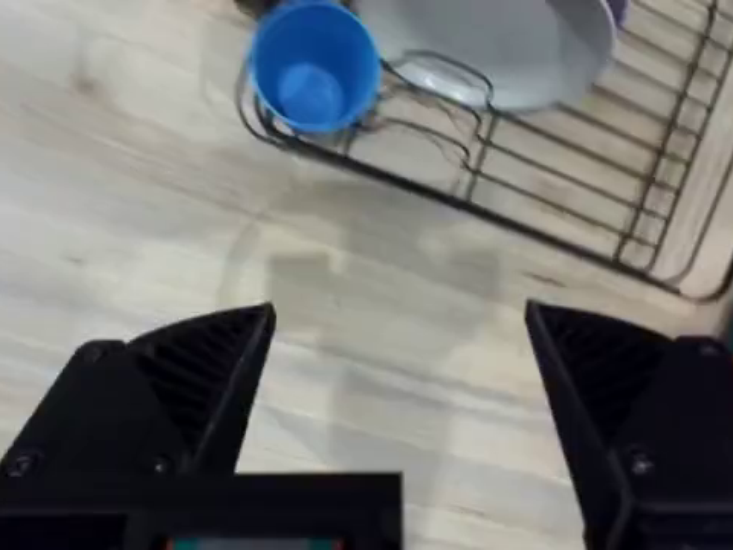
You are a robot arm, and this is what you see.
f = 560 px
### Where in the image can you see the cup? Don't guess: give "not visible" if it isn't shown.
(313, 69)

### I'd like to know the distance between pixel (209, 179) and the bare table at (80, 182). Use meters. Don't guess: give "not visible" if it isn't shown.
Roughly 0.094 m.

